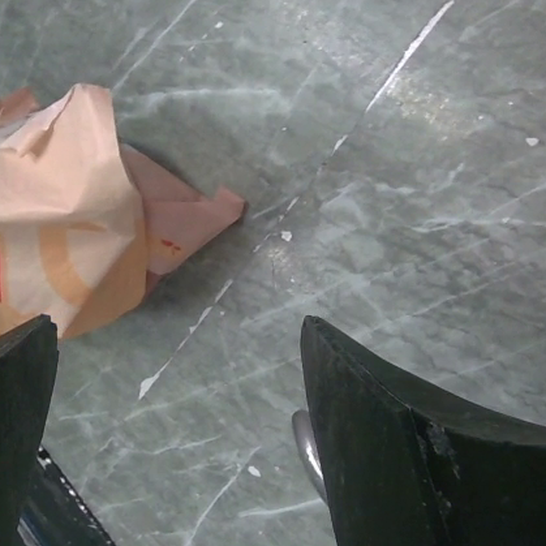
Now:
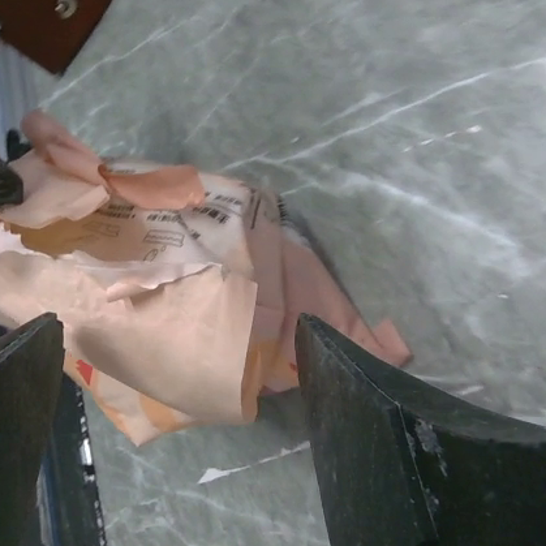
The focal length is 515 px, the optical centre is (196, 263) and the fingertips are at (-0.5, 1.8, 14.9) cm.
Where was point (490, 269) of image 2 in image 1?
[269, 114]
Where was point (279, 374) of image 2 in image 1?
[159, 256]
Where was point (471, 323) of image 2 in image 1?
[273, 158]
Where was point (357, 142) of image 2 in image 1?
[144, 70]
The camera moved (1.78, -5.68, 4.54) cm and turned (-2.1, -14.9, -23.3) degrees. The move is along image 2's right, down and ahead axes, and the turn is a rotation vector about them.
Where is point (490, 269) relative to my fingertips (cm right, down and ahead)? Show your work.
In image 1: (269, 114)
Lens distortion: small
Corrected for the turn = (269, 114) rotated by (2.1, 14.9, 23.3) degrees = (477, 153)
Disparity in y = 153 - 269 = -116 px
Pixels from centre = 153 - 263 = -110 px
Depth = (focal length * move down - pixels from centre * move ahead) / disparity = (515 * (-5.68) - (-110) * 4.54) / (-116) = (-2925.2 - (-499.4)) / (-116) = -2425.8 / (-116) = 20.9 cm
Right of the camera ~ 12.1 cm
Down from the camera ~ 0.2 cm
From the fingertips = (right, down, depth) - fingertips = (12.1, 0.2, 20.9) - (-0.5, 1.8, 14.9) = (12.6, -1.6, 6.0) cm
Would the fingertips close on that exact spot? no
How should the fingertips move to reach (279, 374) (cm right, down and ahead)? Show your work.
In image 1: (159, 256)
Lens distortion: small
Corrected for the turn = (159, 256) rotated by (2.1, 14.9, 23.3) degrees = (300, 250)
Disparity in y = 250 - 374 = -124 px
Pixels from centre = 250 - 263 = -13 px
Depth = (focal length * move down - pixels from centre * move ahead) / disparity = (515 * (-5.68) - (-13) * 4.54) / (-124) = (-2925.2 - (-59.02)) / (-124) = -2866.18 / (-124) = 23.1 cm
Right of the camera = (x - centre x) * depth / focal length = (279 - 196) * 23.1 / 515 = 3.7 cm
Down from the camera = (y - centre y) * depth / focal length = (374 - 263) * 23.1 / 515 = 5.0 cm
From the fingertips = (right, down, depth) - fingertips = (3.7, 5.0, 23.1) - (-0.5, 1.8, 14.9) = (4.2, 3.2, 8.2) cm
Would the fingertips close on that exact spot? no
